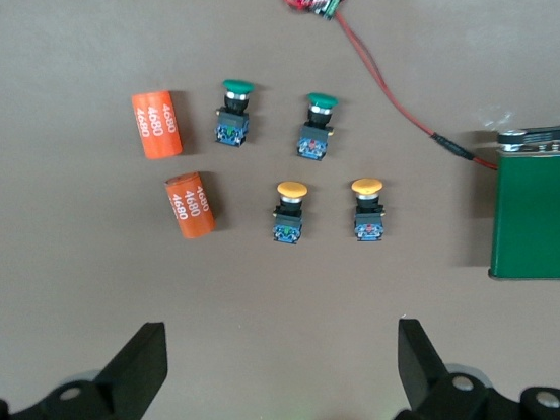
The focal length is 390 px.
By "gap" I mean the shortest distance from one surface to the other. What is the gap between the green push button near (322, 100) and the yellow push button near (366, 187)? About 100 millimeters
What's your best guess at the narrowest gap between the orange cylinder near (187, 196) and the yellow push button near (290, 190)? About 96 millimeters
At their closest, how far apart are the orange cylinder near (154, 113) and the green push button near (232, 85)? About 73 millimeters
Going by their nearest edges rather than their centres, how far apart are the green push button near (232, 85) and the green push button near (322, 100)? About 67 millimeters
